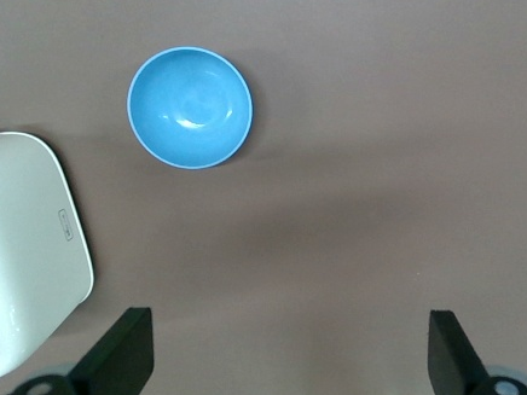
Operator: If the camera pans right, does the toaster leave the frame earlier or later than whatever is at the centre right now?
(A) later
(B) earlier
Robot: B
Operator: Pushing the toaster from its left side in the image, would it travel toward the middle or the edge of the photo?
(A) the middle
(B) the edge
Robot: A
